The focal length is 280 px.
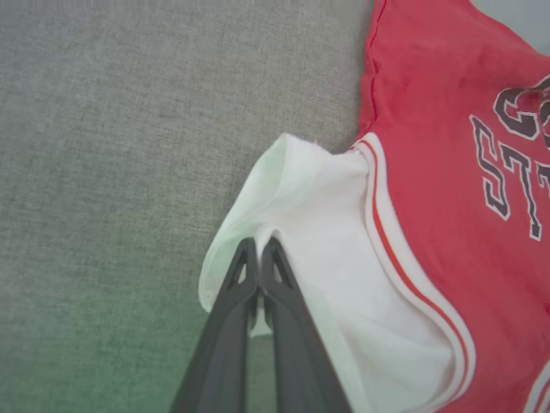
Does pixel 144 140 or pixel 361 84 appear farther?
pixel 361 84

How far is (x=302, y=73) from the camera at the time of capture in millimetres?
147

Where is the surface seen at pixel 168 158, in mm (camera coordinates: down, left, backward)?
(-20, 44, -115)

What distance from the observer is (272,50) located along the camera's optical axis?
0.145 m

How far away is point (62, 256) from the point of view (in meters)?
0.097

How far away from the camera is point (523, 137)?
0.191 metres

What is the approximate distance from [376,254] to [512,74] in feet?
0.535

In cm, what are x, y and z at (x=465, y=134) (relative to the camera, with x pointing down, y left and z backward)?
(-4.3, -11.3, -16.8)

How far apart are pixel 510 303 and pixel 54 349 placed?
20.2cm

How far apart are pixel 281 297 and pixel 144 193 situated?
0.070m

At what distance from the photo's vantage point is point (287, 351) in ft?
0.207

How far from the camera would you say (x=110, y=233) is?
0.103 m

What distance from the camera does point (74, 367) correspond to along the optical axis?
0.093m

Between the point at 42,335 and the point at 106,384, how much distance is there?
0.090ft

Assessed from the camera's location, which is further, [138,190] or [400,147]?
[400,147]

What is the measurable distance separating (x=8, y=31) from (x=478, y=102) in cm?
25.0

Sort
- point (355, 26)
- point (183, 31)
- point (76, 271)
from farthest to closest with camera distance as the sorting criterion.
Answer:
1. point (355, 26)
2. point (183, 31)
3. point (76, 271)

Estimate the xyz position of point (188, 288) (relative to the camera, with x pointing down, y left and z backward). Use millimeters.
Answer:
(31, 33, -107)

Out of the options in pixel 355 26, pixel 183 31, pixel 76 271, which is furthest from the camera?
pixel 355 26

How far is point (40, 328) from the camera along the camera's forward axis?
0.301 feet

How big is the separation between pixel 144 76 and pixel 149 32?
0.026 meters

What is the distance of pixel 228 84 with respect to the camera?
0.432 feet

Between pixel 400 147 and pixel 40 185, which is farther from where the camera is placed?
pixel 400 147
